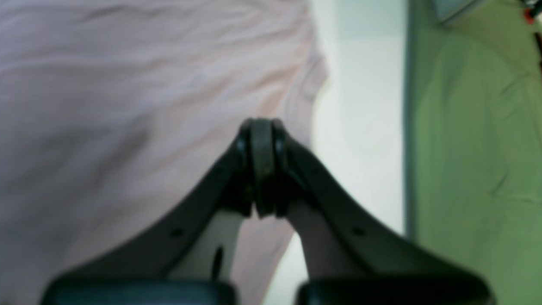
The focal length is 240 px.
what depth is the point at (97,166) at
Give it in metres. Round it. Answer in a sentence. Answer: The camera is separated from the point at (97,166) by 0.18 metres.
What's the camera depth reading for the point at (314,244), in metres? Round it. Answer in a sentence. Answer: Along the camera's viewing axis, the point at (314,244) is 0.08 metres out.
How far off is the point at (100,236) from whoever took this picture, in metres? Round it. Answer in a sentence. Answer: Relative to the camera, the point at (100,236) sits at a depth of 0.18 metres.
